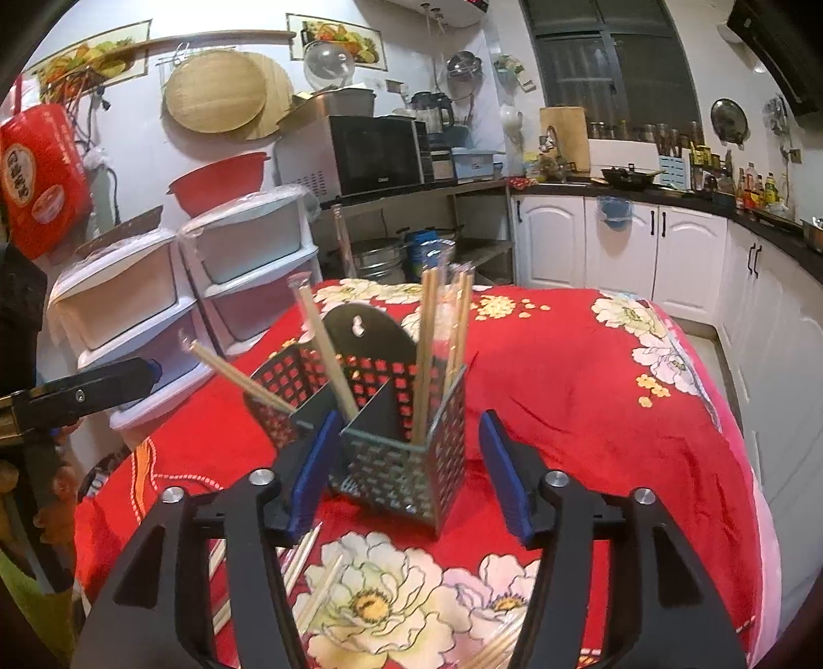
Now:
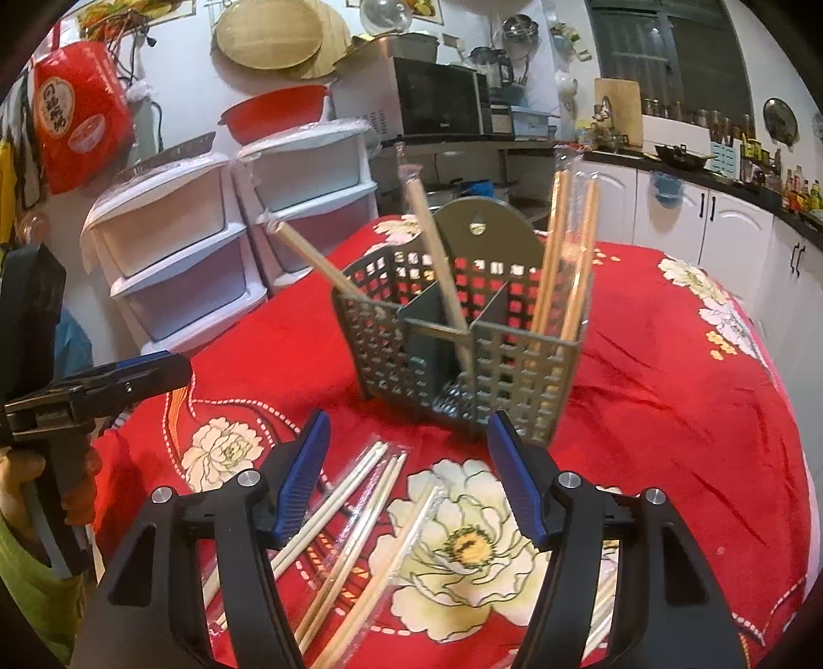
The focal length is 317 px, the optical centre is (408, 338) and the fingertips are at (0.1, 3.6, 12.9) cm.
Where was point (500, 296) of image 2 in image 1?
[381, 394]
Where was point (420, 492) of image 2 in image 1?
[329, 559]
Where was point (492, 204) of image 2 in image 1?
[368, 308]
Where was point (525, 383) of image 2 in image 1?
[399, 476]
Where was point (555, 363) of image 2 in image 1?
[414, 463]
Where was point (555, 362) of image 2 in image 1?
[414, 462]
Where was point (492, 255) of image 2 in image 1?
[375, 354]
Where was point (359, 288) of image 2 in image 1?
[267, 388]
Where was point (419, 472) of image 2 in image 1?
[330, 542]
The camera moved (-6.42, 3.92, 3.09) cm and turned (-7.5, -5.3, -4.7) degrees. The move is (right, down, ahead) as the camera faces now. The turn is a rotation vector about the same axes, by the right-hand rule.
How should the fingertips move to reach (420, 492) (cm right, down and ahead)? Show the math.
In image 1: (329, 559)
Lens distortion: too large to triangulate
Estimated depth ≈ 20.1 cm
Right of the camera ≈ 0.8 cm
Down from the camera ≈ 10.7 cm
From the fingertips = (right, down, depth) - fingertips = (0.8, 10.7, 20.1) - (0.1, 3.6, 12.9) = (0.7, 7.1, 7.2) cm
Would closing now pinch that exact spot? no
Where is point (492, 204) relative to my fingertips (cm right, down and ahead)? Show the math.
In image 1: (368, 308)
Lens distortion: too large to triangulate
Estimated depth ≈ 20.2 cm
Right of the camera ≈ 5.9 cm
Down from the camera ≈ -9.3 cm
From the fingertips = (right, down, depth) - fingertips = (5.9, -9.3, 20.2) - (0.1, 3.6, 12.9) = (5.8, -12.9, 7.3) cm
Would closing now pinch that exact spot? no
